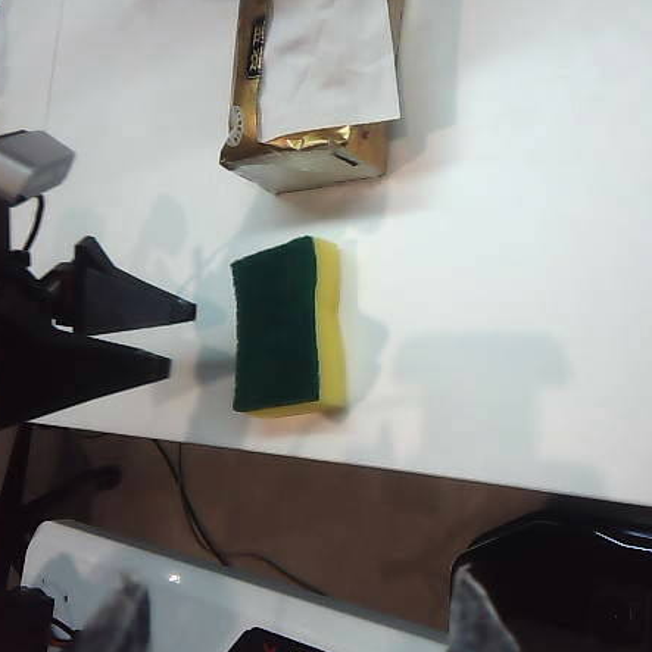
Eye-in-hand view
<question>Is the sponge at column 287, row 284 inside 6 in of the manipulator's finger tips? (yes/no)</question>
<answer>no</answer>
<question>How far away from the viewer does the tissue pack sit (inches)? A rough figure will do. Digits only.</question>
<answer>15</answer>
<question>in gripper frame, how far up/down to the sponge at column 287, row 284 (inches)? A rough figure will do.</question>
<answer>4 down</answer>
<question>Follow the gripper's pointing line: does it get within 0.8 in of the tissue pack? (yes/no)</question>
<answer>no</answer>
